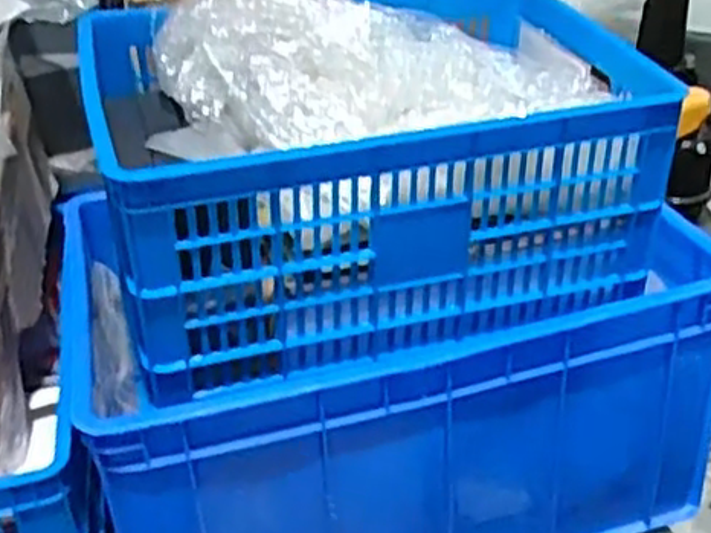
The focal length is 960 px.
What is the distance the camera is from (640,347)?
2.784ft

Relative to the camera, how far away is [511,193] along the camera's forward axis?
779 mm

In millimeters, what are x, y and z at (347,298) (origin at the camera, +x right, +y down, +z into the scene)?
(-7, 26, 789)

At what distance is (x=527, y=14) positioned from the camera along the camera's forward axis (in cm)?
100.6

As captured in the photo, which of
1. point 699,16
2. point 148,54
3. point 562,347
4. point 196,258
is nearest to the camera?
point 196,258

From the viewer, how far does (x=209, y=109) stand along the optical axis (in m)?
0.829

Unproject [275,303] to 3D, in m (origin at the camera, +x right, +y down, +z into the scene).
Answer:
(-0.064, 0.029, 0.774)

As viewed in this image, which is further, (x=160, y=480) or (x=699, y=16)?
(x=699, y=16)

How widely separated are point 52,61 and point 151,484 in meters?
0.562

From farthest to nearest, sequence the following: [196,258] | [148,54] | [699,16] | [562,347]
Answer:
[699,16] → [148,54] → [562,347] → [196,258]

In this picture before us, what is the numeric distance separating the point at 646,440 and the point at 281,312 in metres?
0.394

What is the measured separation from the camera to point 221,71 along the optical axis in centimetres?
82.9

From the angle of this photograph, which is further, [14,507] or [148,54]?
[148,54]

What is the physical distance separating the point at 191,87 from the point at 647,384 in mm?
494

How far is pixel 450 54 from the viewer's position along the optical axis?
90.1 centimetres

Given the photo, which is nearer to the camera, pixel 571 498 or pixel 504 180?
pixel 504 180

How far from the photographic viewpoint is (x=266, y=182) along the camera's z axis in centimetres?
71.3

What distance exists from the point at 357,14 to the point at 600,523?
1.812ft

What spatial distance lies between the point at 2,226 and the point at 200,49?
22.7 centimetres

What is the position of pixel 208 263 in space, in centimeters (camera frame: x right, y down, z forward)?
(-11.2, -0.2, 73.3)

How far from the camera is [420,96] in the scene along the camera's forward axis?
83.8cm

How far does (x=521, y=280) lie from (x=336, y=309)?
0.167 m

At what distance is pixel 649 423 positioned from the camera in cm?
91.2
